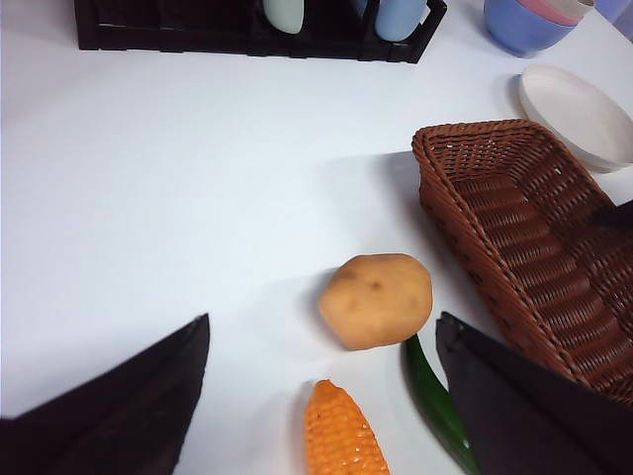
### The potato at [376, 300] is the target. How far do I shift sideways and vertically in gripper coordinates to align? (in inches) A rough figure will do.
right: 1, down: 3

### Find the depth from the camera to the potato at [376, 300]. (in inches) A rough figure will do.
12

